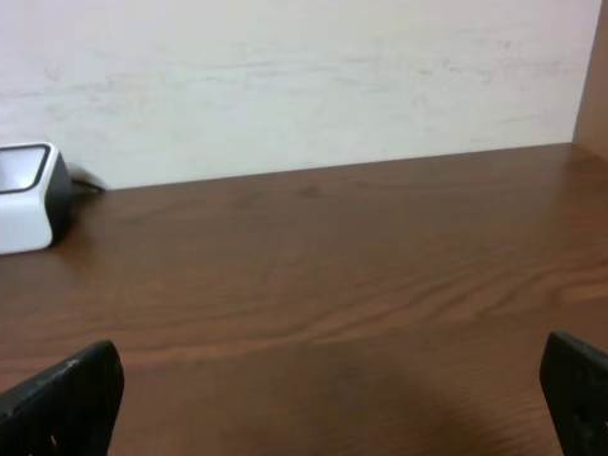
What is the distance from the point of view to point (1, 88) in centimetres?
51.7

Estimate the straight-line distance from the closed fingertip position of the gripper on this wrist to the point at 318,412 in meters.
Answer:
0.20

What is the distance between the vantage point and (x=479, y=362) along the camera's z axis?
29.4 cm

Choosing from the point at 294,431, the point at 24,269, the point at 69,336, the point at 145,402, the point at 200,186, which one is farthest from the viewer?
the point at 200,186

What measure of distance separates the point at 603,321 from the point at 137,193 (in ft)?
1.83

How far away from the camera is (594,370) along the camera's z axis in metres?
0.07

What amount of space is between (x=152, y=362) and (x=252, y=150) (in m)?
0.35

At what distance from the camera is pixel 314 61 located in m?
0.55

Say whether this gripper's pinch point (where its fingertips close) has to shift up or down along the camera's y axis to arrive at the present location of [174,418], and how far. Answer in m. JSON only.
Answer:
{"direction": "down", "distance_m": 0.091}

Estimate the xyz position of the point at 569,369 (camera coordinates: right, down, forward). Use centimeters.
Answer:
(5.5, 2.9, 8.1)

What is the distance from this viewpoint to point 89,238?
0.48 meters

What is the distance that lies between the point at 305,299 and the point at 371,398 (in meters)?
0.12

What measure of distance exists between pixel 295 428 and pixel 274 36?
0.46m

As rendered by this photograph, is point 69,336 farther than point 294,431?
Yes

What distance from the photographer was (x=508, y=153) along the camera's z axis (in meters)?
0.63

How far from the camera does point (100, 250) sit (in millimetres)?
461

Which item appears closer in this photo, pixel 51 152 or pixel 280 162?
pixel 51 152

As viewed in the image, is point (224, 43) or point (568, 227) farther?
point (224, 43)

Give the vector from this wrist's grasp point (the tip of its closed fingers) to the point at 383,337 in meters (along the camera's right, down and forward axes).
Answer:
(0.059, 0.052, 0.228)

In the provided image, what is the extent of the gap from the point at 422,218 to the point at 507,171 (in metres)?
0.20

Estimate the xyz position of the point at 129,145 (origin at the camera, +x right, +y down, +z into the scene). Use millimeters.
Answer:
(-237, -113, 571)

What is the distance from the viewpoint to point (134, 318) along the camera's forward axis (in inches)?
14.21

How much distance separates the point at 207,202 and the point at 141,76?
0.585ft

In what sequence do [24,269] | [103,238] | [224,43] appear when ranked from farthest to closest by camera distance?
[224,43] → [103,238] → [24,269]

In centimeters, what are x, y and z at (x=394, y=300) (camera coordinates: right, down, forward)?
(8.0, 6.4, 35.9)

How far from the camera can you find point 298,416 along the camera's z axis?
269 mm

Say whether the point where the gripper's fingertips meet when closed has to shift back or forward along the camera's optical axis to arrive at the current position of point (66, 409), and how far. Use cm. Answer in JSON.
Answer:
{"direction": "back", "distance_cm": 1.8}
